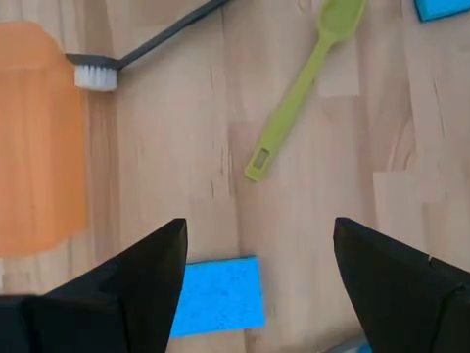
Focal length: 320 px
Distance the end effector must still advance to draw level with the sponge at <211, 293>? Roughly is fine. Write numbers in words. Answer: fourteen centimetres
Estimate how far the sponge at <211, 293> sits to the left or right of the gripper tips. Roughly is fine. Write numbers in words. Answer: left: three centimetres
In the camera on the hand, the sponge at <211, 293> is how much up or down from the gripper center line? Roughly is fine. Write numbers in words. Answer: down: fourteen centimetres
